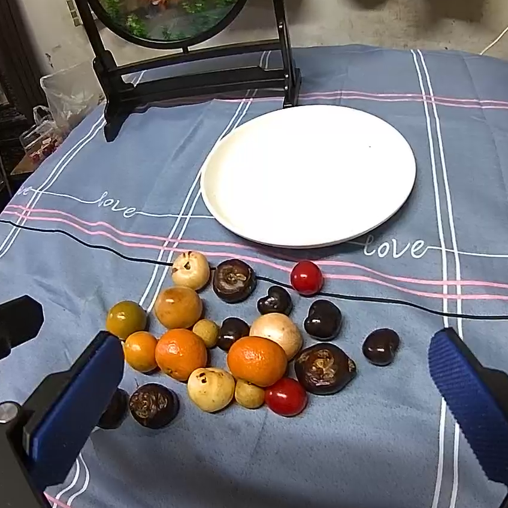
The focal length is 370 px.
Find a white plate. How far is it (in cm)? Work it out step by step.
Location: (313, 175)
Endpoints: (200, 184), (415, 168)
Size in pixels = √((415 − 200)² + (184 − 168)²) = 216 px
True size ≈ 25.4 cm
Distance from the camera = focal length × true size / size in pixels = 370 × 25.4 / 216 = 43.5 cm
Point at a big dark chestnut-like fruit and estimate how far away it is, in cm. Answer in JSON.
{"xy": [323, 367], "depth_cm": 27.5}
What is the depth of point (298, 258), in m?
0.379
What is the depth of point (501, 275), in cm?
30.9
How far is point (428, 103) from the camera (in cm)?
50.6
